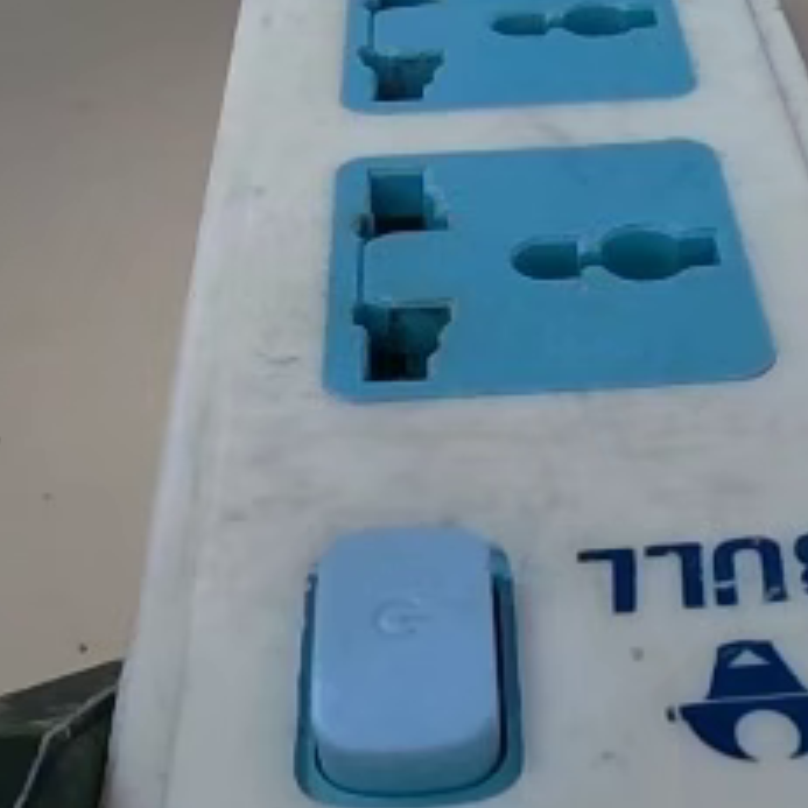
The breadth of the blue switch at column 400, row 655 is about 0.4 in.
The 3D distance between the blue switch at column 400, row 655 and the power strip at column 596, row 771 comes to 0.5 in.
